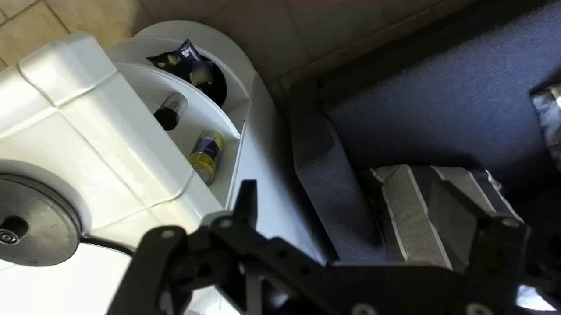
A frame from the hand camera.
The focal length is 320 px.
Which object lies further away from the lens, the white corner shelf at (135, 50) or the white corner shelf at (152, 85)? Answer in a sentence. The white corner shelf at (135, 50) is the farther one.
